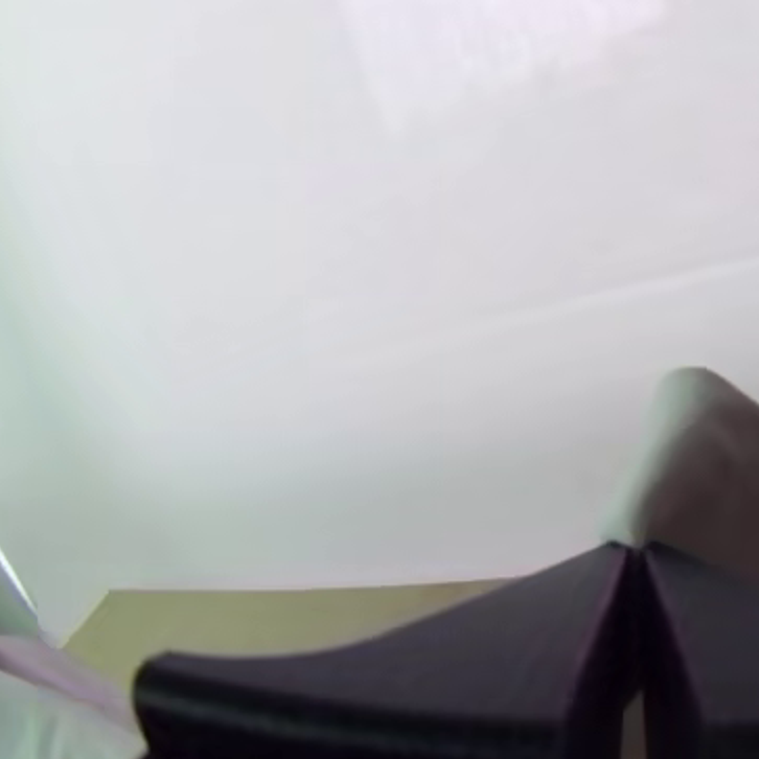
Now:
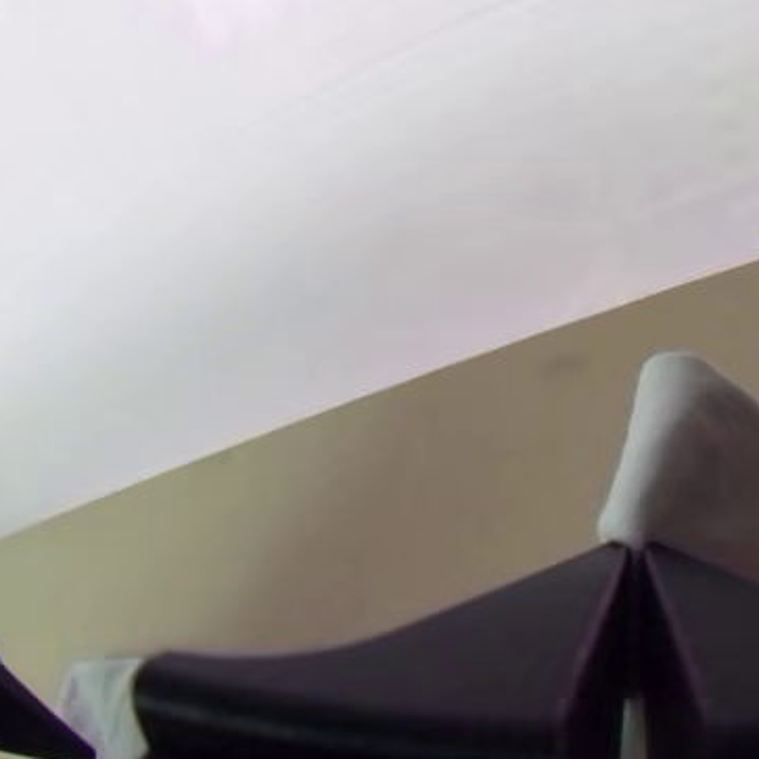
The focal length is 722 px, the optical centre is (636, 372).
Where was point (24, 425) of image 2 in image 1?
[237, 502]
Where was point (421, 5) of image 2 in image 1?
[714, 265]
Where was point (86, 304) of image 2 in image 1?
[342, 425]
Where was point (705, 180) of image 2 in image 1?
out of view
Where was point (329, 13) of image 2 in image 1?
[634, 253]
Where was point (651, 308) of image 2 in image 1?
out of view
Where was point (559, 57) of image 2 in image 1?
out of view
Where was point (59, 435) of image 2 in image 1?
[273, 520]
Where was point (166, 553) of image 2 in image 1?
hidden
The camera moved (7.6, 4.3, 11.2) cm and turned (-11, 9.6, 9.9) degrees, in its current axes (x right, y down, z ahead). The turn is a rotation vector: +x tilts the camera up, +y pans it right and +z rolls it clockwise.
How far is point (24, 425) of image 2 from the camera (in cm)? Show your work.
Same point in image 1: (237, 502)
Lens distortion: too large to triangulate
Estimated depth ≈ 50.0 cm
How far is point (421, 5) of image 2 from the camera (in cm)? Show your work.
Same point in image 1: (714, 265)
Lens distortion: too large to triangulate
Estimated depth ≈ 36.8 cm
